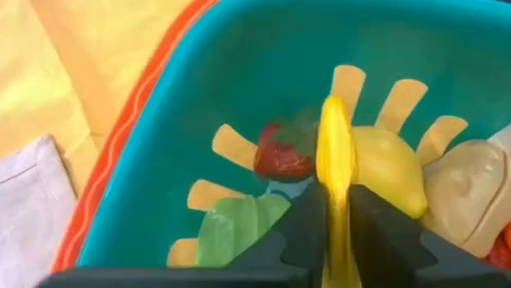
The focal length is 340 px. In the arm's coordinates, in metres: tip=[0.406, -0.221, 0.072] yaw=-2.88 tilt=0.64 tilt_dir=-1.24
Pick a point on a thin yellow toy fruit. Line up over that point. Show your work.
Thin yellow toy fruit: at (334, 163)
Where the gripper would land: (335, 207)
Error right in the image ≈ 0.000 m
Error up in the image ≈ 0.012 m
Image right, in the arm's axes = (cos(yaw), sin(yaw)) = (cos(-2.88), sin(-2.88)) = (-0.966, -0.259)
Image up, in the arm's axes = (-sin(yaw), cos(yaw)) = (0.259, -0.966)
Move = error right * image right + error up * image up = 0.000 * (-0.966, -0.259) + 0.012 * (0.259, -0.966) = (0.003, -0.012) m
New position = tip + move = (0.406, -0.221) + (0.003, -0.012) = (0.409, -0.233) m
Distance to move = sqrt(0.003^2 + (-0.012)^2) = 0.012 m
Lined up already (within 0.02 m)? 0.012 < 0.02, so yes
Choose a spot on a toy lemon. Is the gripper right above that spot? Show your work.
Toy lemon: at (388, 168)
Where the gripper would land: (335, 207)
Error right in the image ≈ 0.025 m
Error up in the image ≈ 0.020 m
Image right, in the arm's axes = (cos(yaw), sin(yaw)) = (cos(-2.88), sin(-2.88)) = (-0.966, -0.259)
Image up, in the arm's axes = (-sin(yaw), cos(yaw)) = (0.259, -0.966)
Move = error right * image right + error up * image up = 0.025 * (-0.966, -0.259) + 0.020 * (0.259, -0.966) = (-0.019, -0.026) m
New position = tip + move = (0.406, -0.221) + (-0.019, -0.026) = (0.387, -0.247) m
Distance to move = sqrt((-0.019)^2 + (-0.026)^2) = 0.032 m
Lined up (within 0.02 m)? 0.032 >= 0.02, so no
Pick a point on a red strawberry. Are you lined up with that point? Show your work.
Red strawberry: at (281, 157)
Where the gripper would land: (335, 207)
Error right in the image ≈ -0.023 m
Error up in the image ≈ 0.029 m
Image right, in the arm's axes = (cos(yaw), sin(yaw)) = (cos(-2.88), sin(-2.88)) = (-0.966, -0.259)
Image up, in the arm's axes = (-sin(yaw), cos(yaw)) = (0.259, -0.966)
Move = error right * image right + error up * image up = -0.023 * (-0.966, -0.259) + 0.029 * (0.259, -0.966) = (0.030, -0.022) m
New position = tip + move = (0.406, -0.221) + (0.030, -0.022) = (0.436, -0.243) m
Distance to move = sqrt(0.030^2 + (-0.022)^2) = 0.037 m
Lined up (within 0.02 m)? 0.037 >= 0.02, so no
